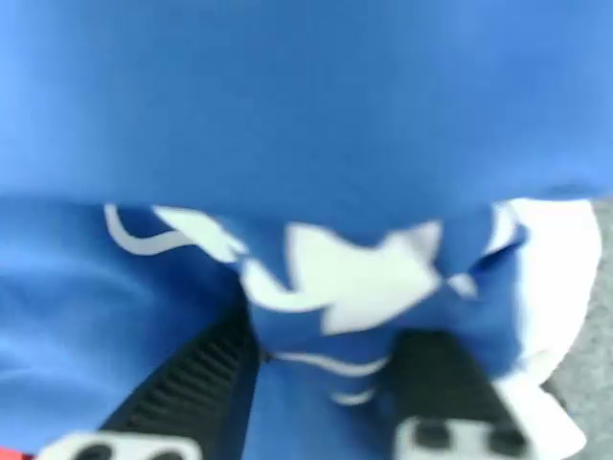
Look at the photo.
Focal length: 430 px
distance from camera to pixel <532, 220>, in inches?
Approx. 4.1 in.
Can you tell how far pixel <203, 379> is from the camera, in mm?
Approx. 94 mm.
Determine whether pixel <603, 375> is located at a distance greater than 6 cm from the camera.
Yes.
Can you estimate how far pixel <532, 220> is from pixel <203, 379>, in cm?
Approx. 8.4 cm.
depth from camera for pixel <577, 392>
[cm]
Approx. 14.7 cm.
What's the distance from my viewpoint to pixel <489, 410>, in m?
Approx. 0.083 m.
